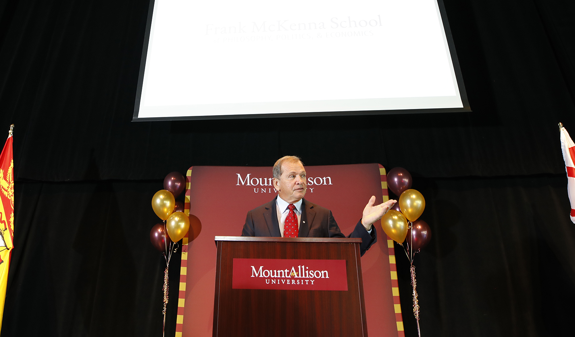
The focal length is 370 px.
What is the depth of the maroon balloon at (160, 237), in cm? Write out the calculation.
Edges: (154, 225), (165, 251)
True size ≈ 22.2 cm
Apparent size = √((165 − 154)² + (251 − 225)²) = 28 px
Depth = focal length × true size / apparent size = 370 × 22.2 / 28 = 293.4 cm
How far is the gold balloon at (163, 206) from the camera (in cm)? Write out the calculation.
Edges: (163, 189), (163, 220)
True size ≈ 24.2 cm
Apparent size = 220 − 189 = 31 px
Depth = focal length × true size / apparent size = 370 × 24.2 / 31 = 288.8 cm
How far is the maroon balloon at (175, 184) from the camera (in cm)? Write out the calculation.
Edges: (181, 174), (168, 191)
True size ≈ 17.9 cm
Apparent size = √((181 − 168)² + (191 − 174)²) = 21 px
Depth = focal length × true size / apparent size = 370 × 17.9 / 21 = 315.4 cm
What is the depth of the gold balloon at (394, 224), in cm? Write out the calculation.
Edges: (395, 210), (395, 241)
True size ≈ 23.2 cm
Apparent size = 241 − 210 = 31 px
Depth = focal length × true size / apparent size = 370 × 23.2 / 31 = 276.9 cm
